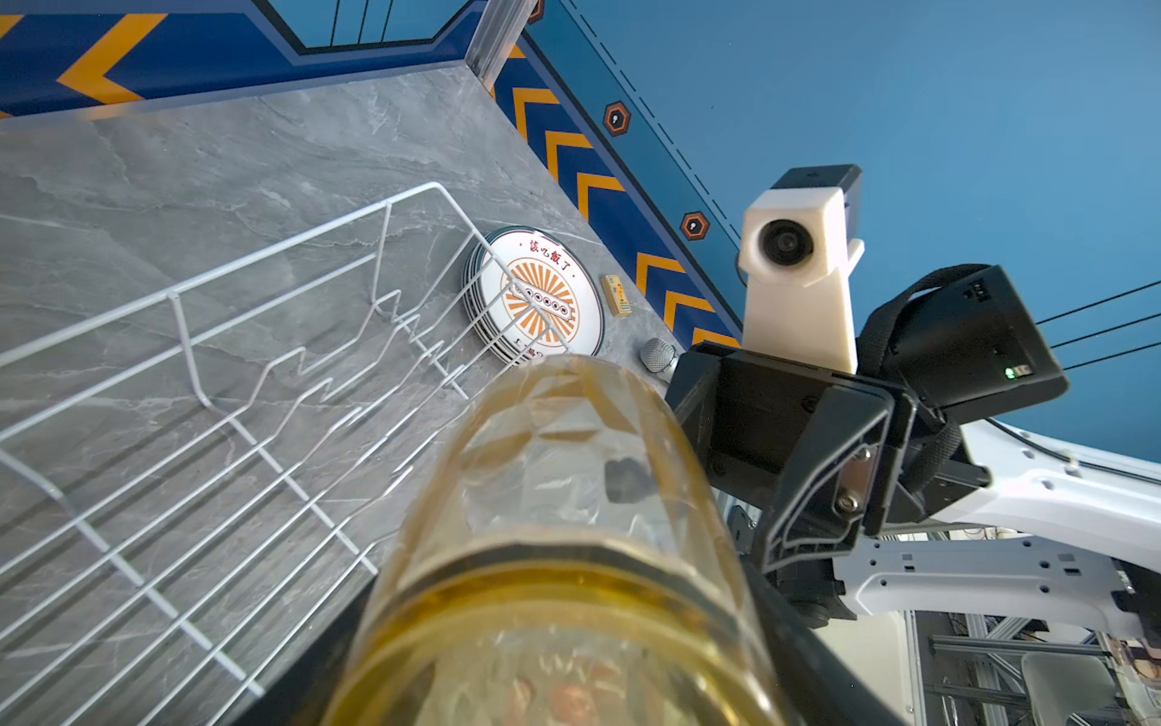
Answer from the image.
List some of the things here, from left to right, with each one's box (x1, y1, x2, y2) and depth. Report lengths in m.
1. white wire dish rack: [0, 183, 511, 725]; 0.277 m
2. white patterned plate: [473, 227, 604, 358]; 0.516 m
3. small yellow object: [602, 275, 632, 318]; 0.611 m

